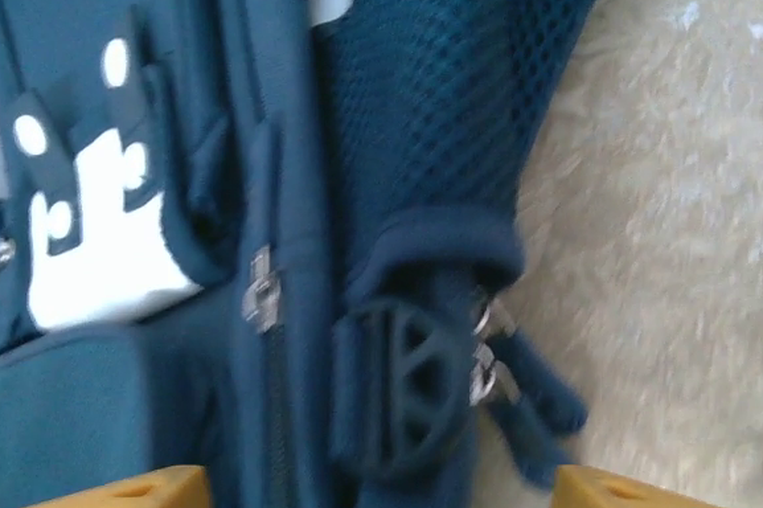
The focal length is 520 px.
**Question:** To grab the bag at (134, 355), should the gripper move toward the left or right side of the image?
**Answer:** left

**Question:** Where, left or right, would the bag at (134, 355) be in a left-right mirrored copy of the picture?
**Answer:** right

